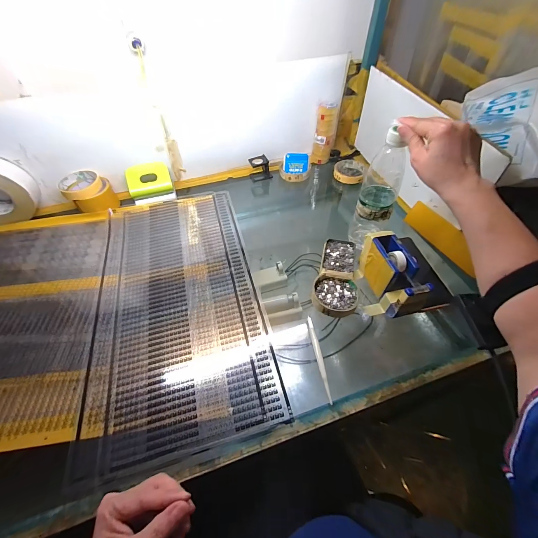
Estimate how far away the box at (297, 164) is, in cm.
70.2
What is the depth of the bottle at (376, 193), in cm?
48.2
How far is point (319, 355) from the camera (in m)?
0.404
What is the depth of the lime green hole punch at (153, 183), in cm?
65.1
